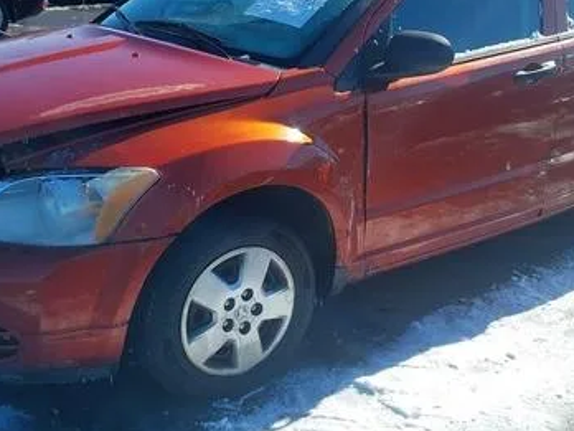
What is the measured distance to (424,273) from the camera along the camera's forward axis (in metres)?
4.34

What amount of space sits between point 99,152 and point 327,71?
97 cm

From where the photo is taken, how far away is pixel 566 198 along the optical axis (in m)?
4.33

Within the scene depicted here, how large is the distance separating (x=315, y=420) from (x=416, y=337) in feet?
2.56

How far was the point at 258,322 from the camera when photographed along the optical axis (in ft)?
10.4

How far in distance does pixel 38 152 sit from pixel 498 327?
2.21 metres

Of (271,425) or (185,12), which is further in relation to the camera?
(185,12)

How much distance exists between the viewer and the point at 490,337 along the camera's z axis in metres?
3.71

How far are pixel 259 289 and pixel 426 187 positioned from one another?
92cm

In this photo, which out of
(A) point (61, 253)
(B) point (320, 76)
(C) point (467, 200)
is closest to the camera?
(A) point (61, 253)

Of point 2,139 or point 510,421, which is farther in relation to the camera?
point 510,421

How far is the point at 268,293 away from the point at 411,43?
1101mm

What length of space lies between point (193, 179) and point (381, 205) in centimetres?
97

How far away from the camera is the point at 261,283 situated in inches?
123

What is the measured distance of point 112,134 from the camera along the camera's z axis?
274 centimetres

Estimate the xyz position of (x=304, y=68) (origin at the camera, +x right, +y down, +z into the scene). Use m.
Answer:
(0.07, -0.56, 3.16)

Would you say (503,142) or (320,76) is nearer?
(320,76)

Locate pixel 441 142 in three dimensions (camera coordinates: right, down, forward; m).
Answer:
(0.66, -0.31, 3.55)

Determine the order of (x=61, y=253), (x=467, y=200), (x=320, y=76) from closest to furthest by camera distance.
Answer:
(x=61, y=253) → (x=320, y=76) → (x=467, y=200)

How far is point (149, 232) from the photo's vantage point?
8.85ft

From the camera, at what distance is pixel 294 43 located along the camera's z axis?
10.8 feet

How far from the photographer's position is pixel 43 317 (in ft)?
8.67

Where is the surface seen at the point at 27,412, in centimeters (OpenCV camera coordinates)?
(-95, 71, 307)
